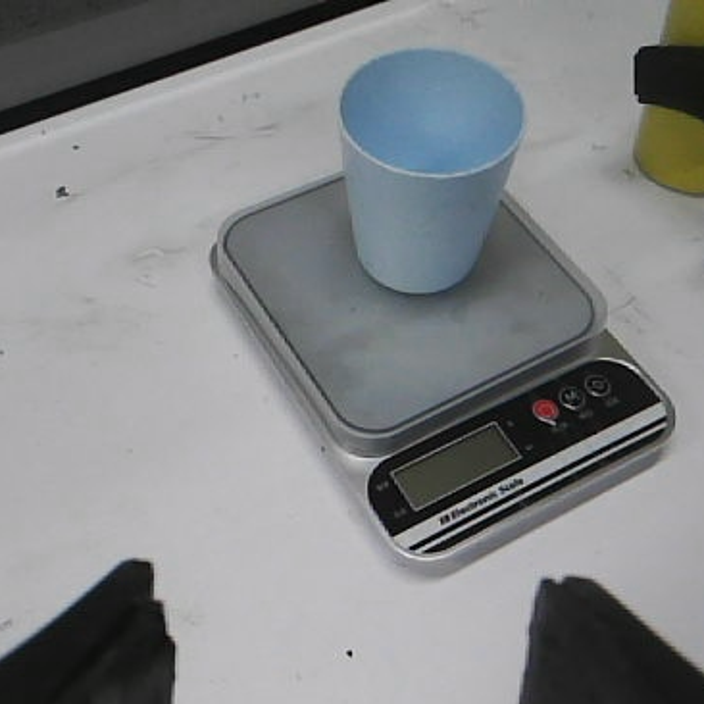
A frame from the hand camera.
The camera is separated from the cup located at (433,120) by 41 cm.
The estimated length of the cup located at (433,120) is 10 cm.
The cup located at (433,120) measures 6 cm across.
